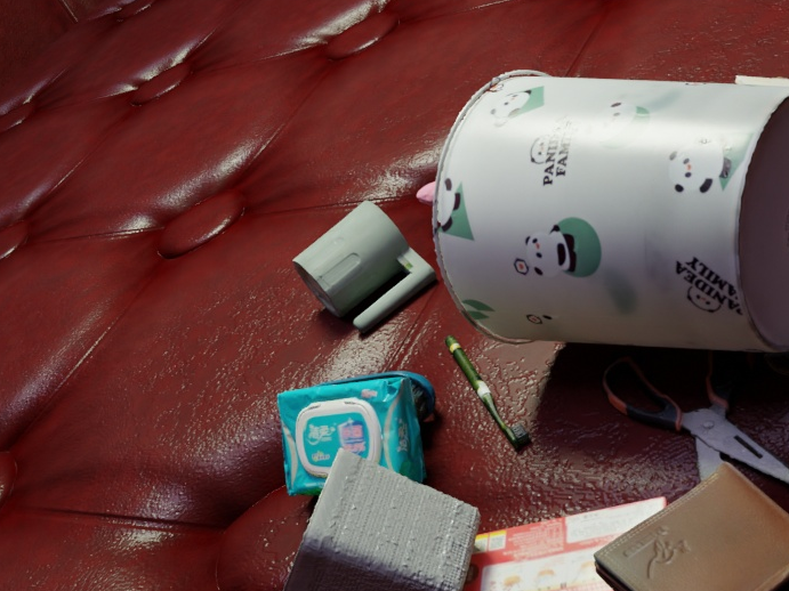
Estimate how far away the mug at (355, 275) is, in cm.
111.4
